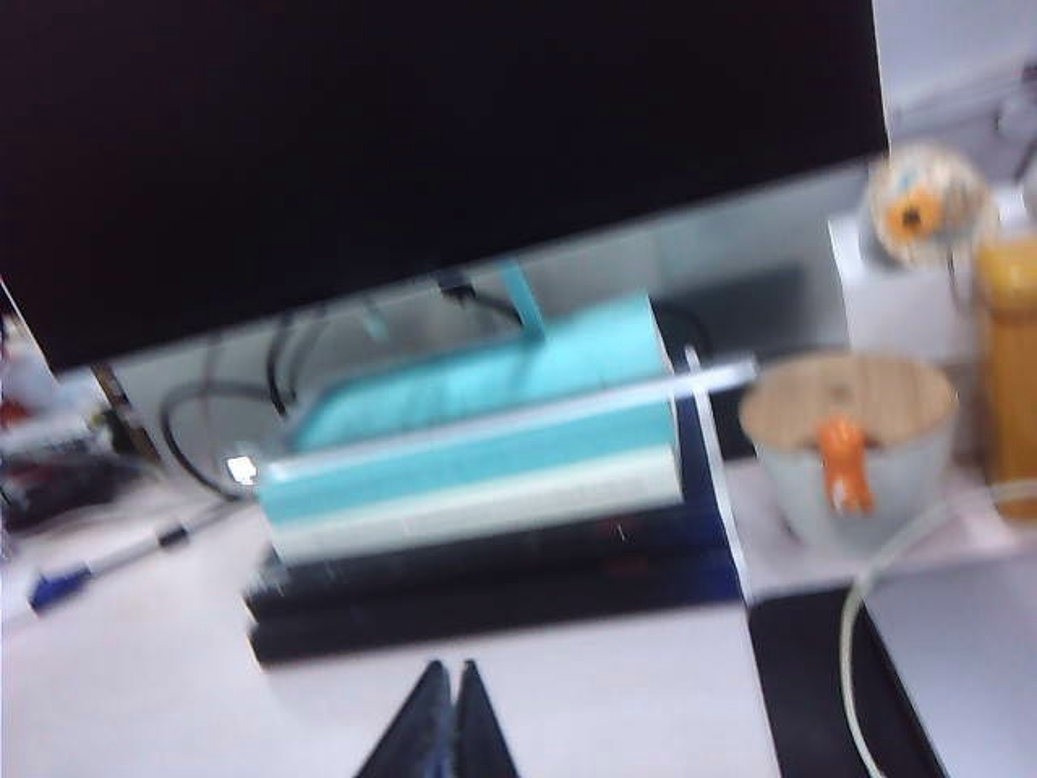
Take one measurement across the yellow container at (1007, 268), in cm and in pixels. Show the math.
Actual size: about 12.4 cm
Edge pixels: (1007, 242), (1007, 480)
Size in the image = 480 - 242 = 238 px
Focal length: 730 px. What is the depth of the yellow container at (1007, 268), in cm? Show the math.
Distance from the camera = focal length * actual size / size in the image = 730 * 12.4 / 238 = 38.0 cm
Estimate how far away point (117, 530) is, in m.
0.70
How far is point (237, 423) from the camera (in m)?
0.71
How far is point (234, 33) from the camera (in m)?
0.40
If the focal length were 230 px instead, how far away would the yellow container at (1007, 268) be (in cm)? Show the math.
Distance from the camera = focal length * actual size / size in the image = 230 * 12.4 / 238 = 12.0 cm
